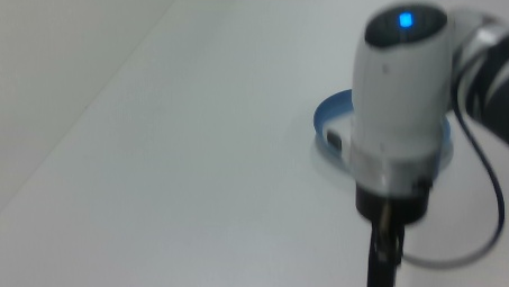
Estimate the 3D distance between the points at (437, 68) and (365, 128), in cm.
9.3
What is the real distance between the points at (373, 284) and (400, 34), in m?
0.274
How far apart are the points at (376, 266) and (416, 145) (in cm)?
14.3
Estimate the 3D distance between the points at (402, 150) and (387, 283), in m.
0.156
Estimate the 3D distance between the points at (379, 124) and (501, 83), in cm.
10.9
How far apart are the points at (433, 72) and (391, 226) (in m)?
0.187
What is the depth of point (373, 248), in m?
0.750
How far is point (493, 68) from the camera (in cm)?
60.9
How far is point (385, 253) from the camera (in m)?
0.716
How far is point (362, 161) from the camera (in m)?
0.677
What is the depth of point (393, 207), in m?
0.696
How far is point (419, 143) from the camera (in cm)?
64.1
